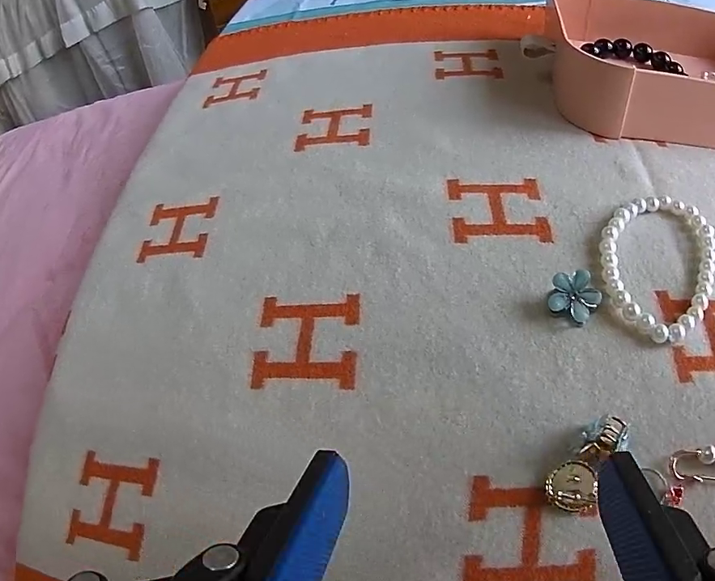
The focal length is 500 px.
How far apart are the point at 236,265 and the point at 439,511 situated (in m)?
0.152

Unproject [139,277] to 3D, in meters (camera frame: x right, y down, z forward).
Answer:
(-0.121, -0.009, 0.257)

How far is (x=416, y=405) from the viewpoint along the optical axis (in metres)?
0.183

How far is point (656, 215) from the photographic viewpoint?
8.35 inches

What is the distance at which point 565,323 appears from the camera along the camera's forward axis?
7.43 inches

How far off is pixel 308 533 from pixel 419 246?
159 mm

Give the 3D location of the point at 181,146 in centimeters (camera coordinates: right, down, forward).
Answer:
(-12.6, -10.0, 32.4)

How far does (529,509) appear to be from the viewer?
0.494 ft

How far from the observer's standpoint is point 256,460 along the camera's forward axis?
183mm

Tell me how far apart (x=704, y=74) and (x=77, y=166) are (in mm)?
719

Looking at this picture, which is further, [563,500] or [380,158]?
[380,158]

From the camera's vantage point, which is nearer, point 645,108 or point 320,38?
point 645,108

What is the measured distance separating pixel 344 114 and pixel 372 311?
153 millimetres

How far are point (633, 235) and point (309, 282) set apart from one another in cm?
15.3

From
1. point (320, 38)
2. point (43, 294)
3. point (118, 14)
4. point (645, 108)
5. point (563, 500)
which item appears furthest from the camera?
point (118, 14)

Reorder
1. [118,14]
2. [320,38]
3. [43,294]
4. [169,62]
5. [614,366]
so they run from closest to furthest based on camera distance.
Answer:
[614,366]
[320,38]
[43,294]
[118,14]
[169,62]

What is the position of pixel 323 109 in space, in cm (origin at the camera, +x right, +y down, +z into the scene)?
(-2.6, -11.8, 31.2)

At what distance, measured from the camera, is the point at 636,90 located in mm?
221

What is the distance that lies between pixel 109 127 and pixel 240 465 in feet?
2.106

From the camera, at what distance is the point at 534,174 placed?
24.2cm

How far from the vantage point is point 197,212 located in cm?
27.6

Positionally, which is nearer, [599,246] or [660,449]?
[660,449]

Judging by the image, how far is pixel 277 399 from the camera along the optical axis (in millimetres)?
197
